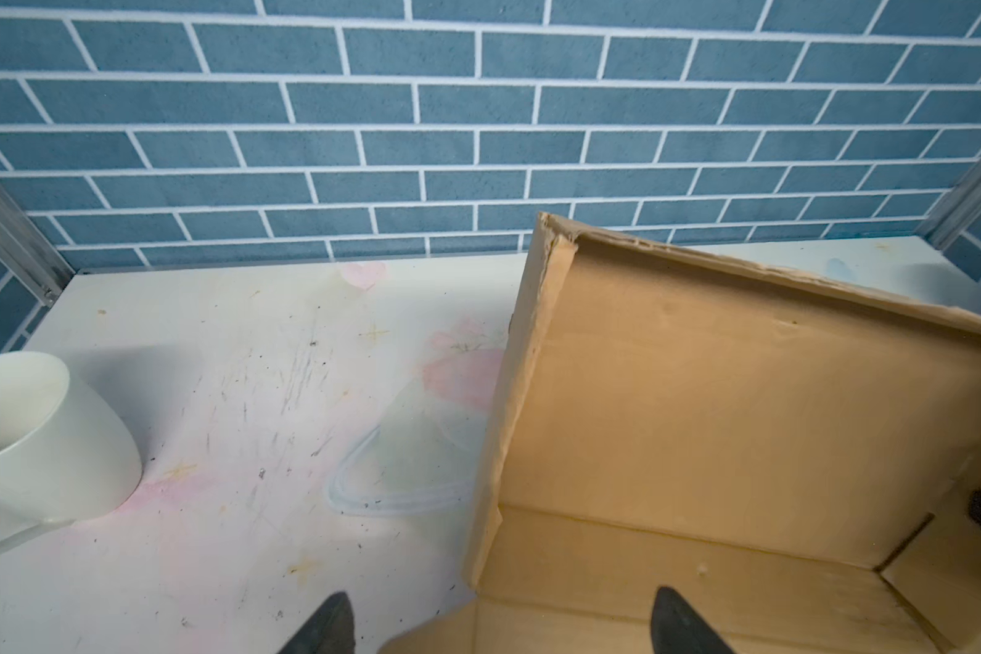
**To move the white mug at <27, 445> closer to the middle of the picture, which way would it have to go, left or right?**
right

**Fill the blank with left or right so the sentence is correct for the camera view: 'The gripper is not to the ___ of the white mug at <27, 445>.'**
left

